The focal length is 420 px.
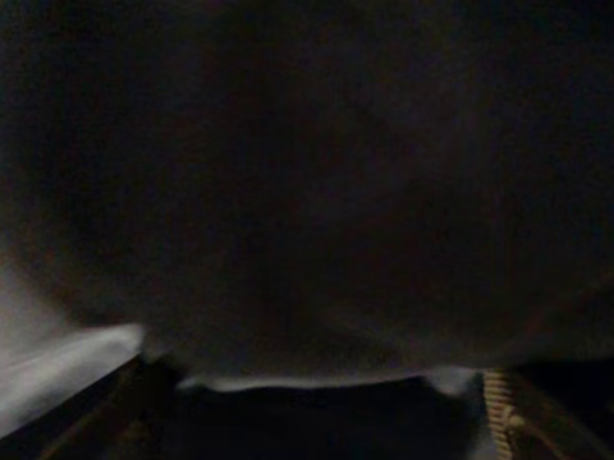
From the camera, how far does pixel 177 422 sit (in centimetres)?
10.4

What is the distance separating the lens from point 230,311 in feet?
0.295

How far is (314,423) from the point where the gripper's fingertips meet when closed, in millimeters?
16

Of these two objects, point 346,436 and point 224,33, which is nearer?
point 224,33

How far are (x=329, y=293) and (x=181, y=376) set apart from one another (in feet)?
0.129

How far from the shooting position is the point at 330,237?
8.4 centimetres

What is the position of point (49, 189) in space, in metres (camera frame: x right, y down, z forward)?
(-0.053, -0.008, 0.088)

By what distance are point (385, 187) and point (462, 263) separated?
0.022 m

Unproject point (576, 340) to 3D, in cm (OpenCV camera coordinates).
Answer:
(5.6, 2.3, 8.4)

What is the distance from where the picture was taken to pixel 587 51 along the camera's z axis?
7.6 cm

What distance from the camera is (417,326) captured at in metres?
0.087

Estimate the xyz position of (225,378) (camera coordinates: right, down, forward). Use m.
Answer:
(-0.018, 0.033, 0.093)

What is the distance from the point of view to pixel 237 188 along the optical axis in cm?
8.4

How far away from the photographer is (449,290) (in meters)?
0.085

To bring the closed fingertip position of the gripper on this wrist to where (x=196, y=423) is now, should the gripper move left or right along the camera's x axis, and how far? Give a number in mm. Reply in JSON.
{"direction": "left", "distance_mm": 31}

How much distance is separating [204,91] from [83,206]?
1.38 inches

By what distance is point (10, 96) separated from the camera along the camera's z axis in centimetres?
8.3

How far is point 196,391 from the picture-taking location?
0.333 ft

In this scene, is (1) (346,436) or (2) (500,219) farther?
(1) (346,436)

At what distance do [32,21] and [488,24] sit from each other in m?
0.087

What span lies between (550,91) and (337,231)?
0.049 meters

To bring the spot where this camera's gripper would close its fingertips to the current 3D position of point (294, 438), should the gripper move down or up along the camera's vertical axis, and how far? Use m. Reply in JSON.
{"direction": "down", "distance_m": 0.018}

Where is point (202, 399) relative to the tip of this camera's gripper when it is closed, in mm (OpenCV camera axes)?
(-29, 7, 7)

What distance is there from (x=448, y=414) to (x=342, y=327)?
38 millimetres
